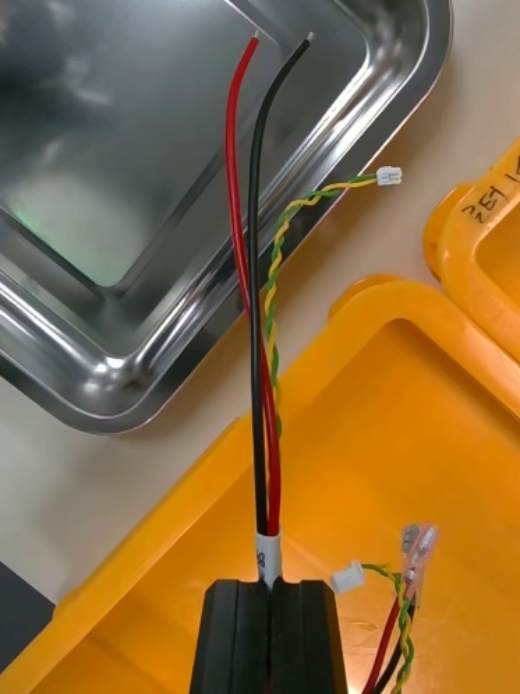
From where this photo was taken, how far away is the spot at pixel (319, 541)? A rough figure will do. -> About 307 millimetres.
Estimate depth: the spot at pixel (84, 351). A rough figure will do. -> About 290 millimetres.
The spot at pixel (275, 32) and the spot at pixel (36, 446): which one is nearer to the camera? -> The spot at pixel (275, 32).
